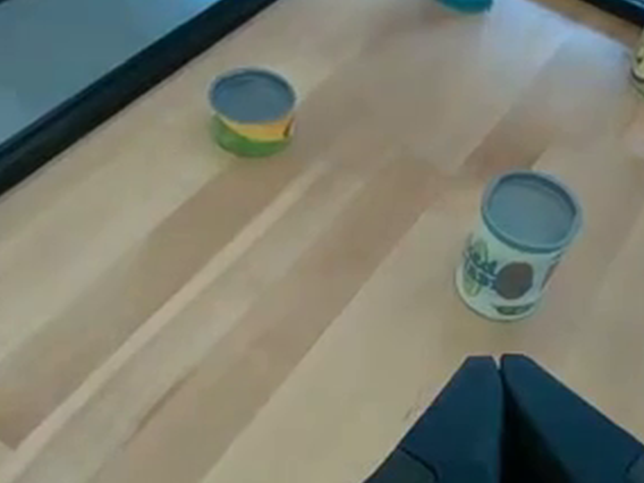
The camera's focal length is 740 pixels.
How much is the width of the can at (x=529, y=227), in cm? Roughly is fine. 5 cm.
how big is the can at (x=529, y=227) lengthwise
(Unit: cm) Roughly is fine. 10 cm.
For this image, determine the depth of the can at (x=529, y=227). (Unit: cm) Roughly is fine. 47 cm.
